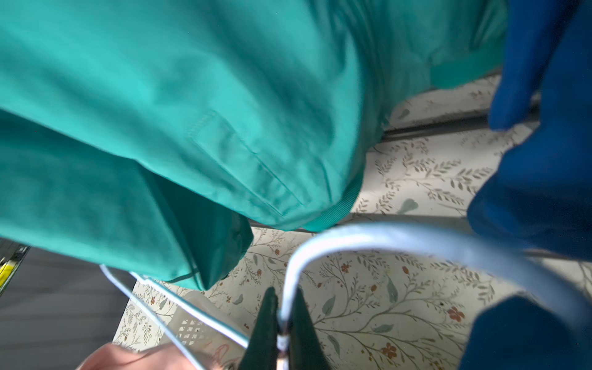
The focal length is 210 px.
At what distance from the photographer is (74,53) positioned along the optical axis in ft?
0.297

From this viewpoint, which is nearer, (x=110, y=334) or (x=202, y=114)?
(x=202, y=114)

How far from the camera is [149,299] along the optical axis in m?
0.563

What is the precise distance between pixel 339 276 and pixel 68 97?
13.86 inches

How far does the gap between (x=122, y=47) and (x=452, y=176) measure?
0.389 meters

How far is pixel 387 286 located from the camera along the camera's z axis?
0.970 feet

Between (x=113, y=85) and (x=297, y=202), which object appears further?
(x=297, y=202)

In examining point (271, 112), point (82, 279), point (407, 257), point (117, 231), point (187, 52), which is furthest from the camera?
point (82, 279)

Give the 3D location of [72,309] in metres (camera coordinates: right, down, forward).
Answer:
(-0.569, 0.317, 0.551)

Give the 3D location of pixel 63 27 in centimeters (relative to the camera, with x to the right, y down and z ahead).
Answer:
(-9.1, -5.8, 8.4)

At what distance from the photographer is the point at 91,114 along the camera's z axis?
0.347 ft

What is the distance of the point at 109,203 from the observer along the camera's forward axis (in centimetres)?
15.0

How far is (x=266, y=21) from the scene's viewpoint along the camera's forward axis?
104 mm

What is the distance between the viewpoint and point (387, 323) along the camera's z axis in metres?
0.280

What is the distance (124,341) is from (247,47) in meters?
0.758

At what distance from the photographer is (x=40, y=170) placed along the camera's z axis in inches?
5.07

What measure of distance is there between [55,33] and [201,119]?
62 millimetres
